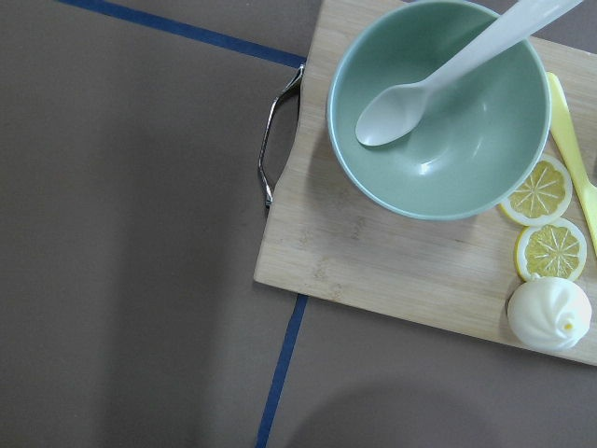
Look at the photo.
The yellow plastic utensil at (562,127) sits 340 millimeters from the camera.
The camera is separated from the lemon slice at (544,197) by 344 millimeters.
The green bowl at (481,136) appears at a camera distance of 305 millimeters.
